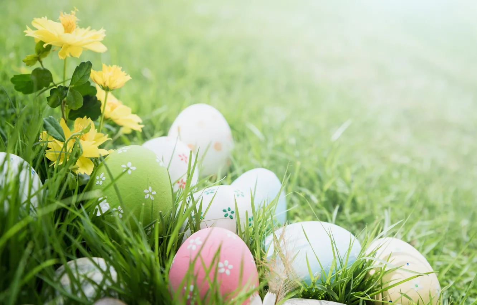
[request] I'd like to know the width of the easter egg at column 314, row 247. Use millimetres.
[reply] Something like 36 millimetres.
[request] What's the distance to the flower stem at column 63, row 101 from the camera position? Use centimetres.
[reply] Its depth is about 27.0 centimetres.
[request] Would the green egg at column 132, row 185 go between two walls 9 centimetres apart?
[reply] yes
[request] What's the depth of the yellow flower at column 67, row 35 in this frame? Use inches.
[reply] Estimated at 9.8 inches.
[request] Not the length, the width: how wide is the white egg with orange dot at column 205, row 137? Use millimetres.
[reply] Just about 36 millimetres.
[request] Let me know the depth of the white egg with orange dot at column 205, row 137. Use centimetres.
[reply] About 36.0 centimetres.
